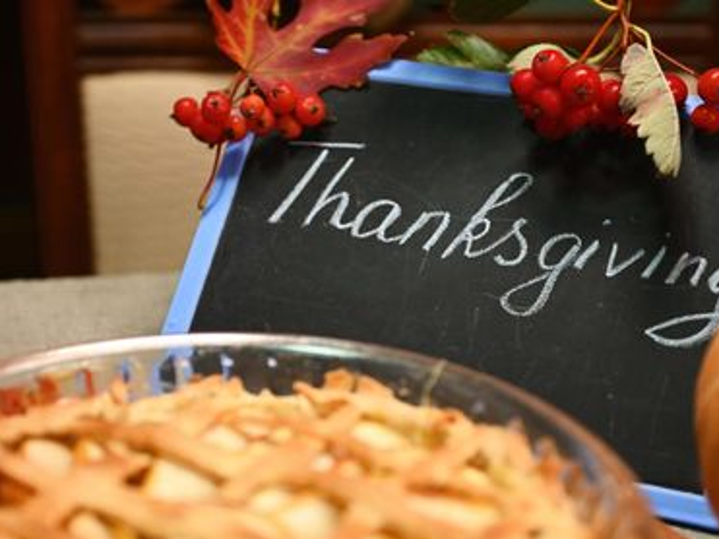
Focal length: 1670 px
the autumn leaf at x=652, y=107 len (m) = 0.06
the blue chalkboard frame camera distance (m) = 0.83
